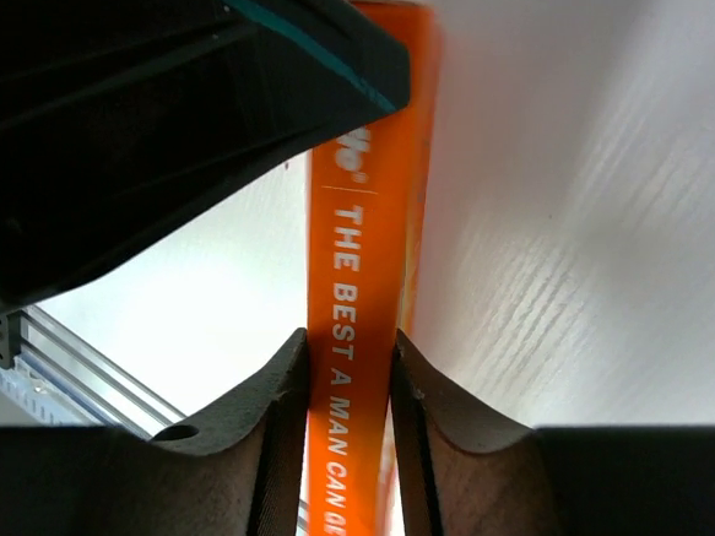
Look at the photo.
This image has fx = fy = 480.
**Question:** How far is the surface at column 275, row 182 from where the picture was taken (mm)?
**Answer:** Roughly 235 mm

**Question:** Depth to the surface at column 610, row 384, please. [mm]
**Answer:** Roughly 202 mm

**Question:** What's the camera depth reading for the surface at column 579, row 164 (mm)?
**Answer:** Roughly 177 mm

**Question:** Depth to the surface at column 218, row 291, please. [mm]
**Answer:** Roughly 278 mm

**Question:** Is the surface at column 505, row 255 more in the foreground than the surface at column 52, row 453?
**Answer:** No

**Question:** I want to know how far the surface at column 397, row 171 is from the camera. [mm]
**Answer:** Roughly 112 mm

**Question:** How distant is the surface at column 275, row 182 from the surface at column 218, row 291 (mm)?
**Answer:** Roughly 81 mm

